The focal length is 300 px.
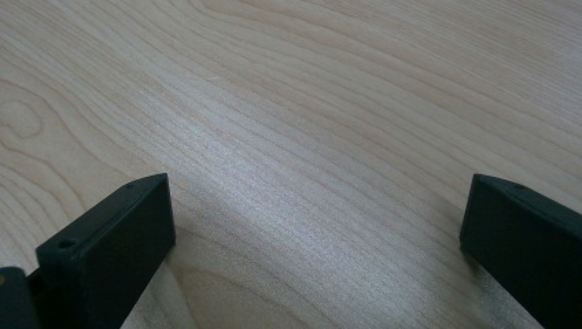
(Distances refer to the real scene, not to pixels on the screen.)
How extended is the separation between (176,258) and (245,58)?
8.7 cm

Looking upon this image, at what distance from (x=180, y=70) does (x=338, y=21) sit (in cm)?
7.7

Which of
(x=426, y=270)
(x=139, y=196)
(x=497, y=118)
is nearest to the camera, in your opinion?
(x=139, y=196)

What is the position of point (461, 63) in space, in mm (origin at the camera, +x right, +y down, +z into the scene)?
(75, -44, 130)

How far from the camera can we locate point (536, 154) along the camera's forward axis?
10.9 cm

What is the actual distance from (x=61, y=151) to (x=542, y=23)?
21.8cm

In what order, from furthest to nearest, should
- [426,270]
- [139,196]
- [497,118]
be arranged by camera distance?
[497,118], [426,270], [139,196]

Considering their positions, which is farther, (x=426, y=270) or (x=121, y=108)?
(x=121, y=108)

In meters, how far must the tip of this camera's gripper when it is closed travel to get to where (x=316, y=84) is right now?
0.042

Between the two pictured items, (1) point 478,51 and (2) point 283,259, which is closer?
(2) point 283,259

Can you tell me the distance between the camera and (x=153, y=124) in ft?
0.383

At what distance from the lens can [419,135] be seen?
0.114 m

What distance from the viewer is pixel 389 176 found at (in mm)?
106

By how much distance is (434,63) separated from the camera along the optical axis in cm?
13.0

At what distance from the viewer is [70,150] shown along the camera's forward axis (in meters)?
0.112

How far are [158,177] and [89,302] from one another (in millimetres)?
33

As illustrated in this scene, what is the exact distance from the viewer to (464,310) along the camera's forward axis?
0.283ft

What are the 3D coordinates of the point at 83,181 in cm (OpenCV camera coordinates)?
(-7.4, 0.6, 10.6)

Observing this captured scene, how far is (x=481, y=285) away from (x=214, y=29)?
14.7 centimetres

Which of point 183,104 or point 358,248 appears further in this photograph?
point 183,104

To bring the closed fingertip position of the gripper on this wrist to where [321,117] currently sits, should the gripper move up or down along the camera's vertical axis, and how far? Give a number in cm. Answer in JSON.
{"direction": "up", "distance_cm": 2.5}

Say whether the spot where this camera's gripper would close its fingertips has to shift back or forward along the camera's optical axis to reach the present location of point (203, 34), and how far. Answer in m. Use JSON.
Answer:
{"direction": "forward", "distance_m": 0.027}

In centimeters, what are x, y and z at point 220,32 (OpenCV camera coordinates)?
(-3.3, -6.2, 14.0)

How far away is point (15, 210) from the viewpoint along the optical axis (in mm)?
101

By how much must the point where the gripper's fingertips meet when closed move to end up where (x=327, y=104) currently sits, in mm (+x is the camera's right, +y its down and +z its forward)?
(6, -30, 8)

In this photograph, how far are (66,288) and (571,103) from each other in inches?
6.84

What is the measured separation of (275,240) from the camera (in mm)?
96
